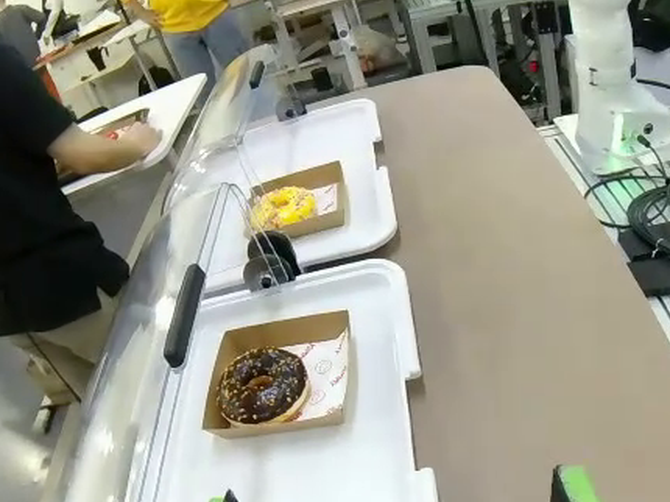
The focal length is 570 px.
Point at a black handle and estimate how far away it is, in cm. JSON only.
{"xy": [178, 337], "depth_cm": 35.7}
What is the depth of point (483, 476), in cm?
44.7
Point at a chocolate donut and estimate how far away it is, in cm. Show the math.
Location: (264, 384)
Endpoints: (219, 390), (307, 380)
Span in pixels = √((307 - 219)² + (390 - 380)²) = 89 px
Physical span ≈ 8.9 cm
Depth = focal length × physical span / span in pixels = 570 × 8.9 / 89 = 57.0 cm
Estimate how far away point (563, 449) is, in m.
0.44
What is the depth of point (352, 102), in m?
0.97
